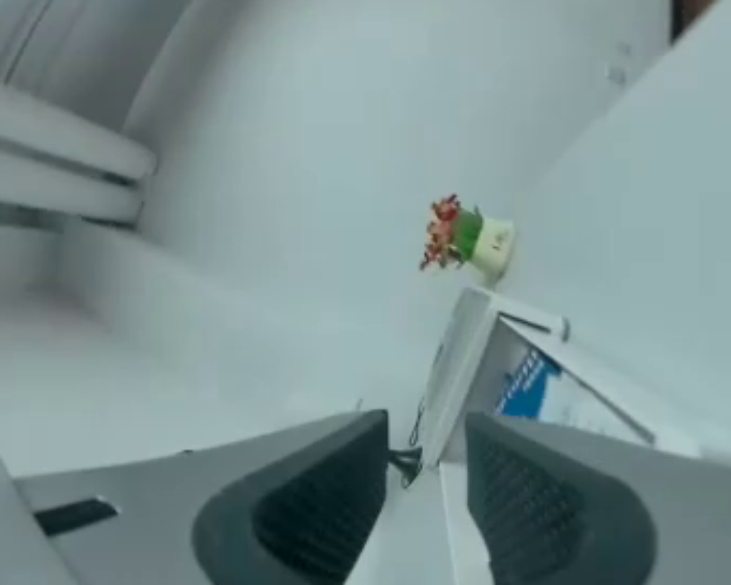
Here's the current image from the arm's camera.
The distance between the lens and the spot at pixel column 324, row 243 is 132 cm.
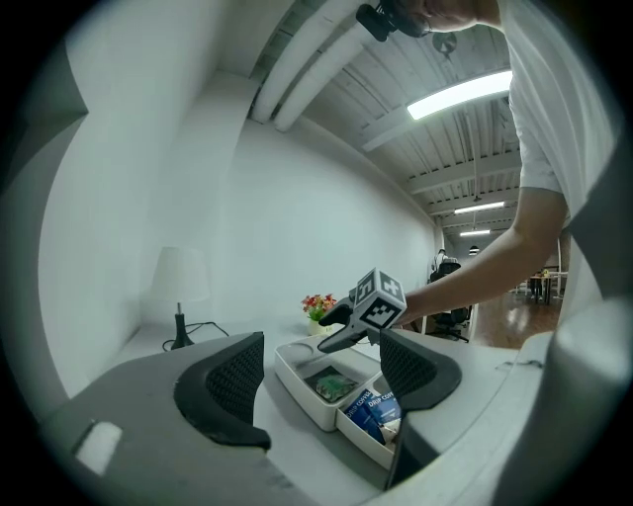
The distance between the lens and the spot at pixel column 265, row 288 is 107 cm.
